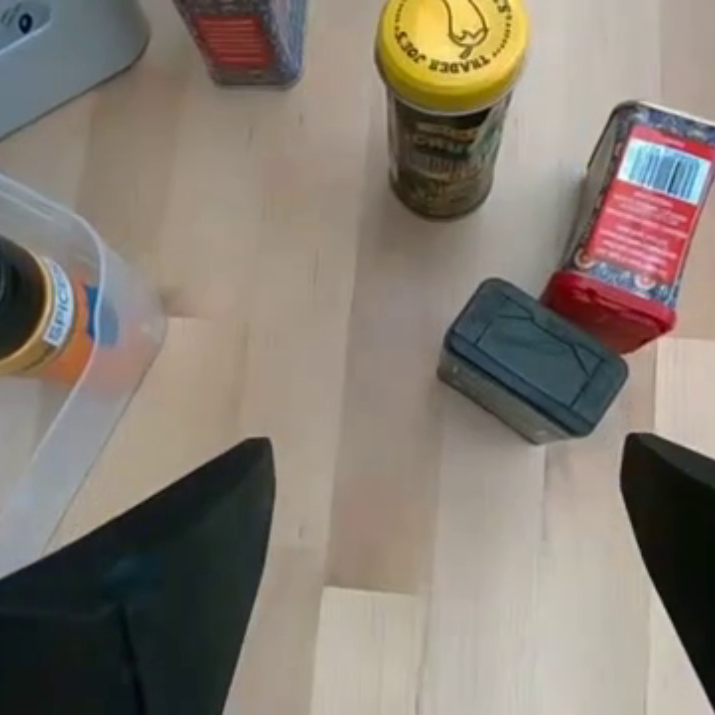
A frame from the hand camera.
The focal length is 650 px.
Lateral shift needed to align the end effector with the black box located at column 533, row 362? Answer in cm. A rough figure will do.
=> 4 cm right
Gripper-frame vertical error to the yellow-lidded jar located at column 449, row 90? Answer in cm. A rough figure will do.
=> 6 cm up
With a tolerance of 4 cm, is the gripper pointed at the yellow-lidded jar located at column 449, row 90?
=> no
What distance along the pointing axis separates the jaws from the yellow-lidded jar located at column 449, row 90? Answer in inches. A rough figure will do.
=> about 5 in
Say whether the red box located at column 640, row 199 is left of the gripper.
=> no
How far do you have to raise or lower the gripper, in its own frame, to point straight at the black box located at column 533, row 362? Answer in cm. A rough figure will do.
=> 2 cm down
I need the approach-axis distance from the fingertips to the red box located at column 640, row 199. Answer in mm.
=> about 145 mm
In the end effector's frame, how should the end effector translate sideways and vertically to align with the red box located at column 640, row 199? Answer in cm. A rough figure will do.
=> 8 cm right / 3 cm up
